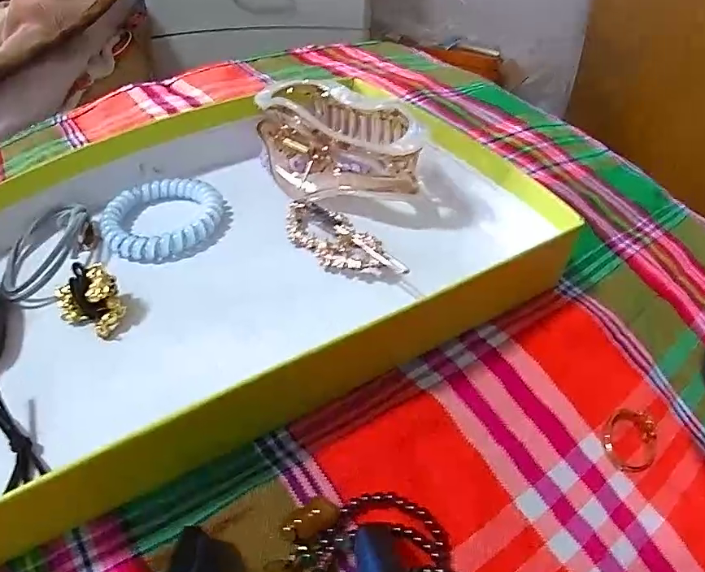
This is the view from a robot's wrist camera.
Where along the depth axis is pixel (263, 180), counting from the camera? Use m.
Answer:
0.227
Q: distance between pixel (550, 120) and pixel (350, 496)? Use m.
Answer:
0.306
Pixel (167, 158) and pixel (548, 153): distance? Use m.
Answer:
0.213
